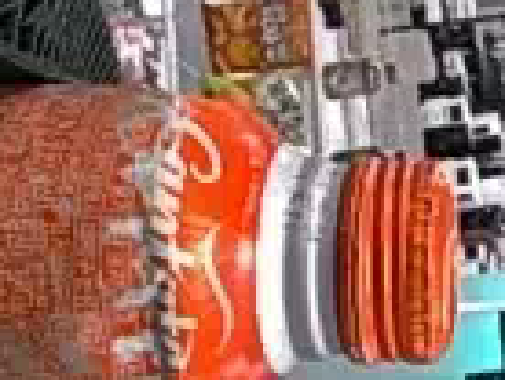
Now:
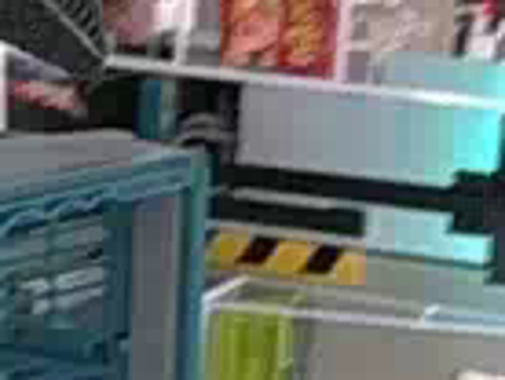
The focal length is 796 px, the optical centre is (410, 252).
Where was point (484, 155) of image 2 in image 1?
[489, 354]
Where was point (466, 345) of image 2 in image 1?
out of view
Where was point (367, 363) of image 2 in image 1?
out of view
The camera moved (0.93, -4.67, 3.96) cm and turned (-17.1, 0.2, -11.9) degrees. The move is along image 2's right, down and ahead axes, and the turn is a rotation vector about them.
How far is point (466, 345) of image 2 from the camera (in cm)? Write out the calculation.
Match in image 1: out of view, so can't triangulate
Estimated depth ≈ 222.3 cm
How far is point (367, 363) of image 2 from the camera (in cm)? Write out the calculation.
Match in image 1: out of view, so can't triangulate
Estimated depth ≈ 228.1 cm
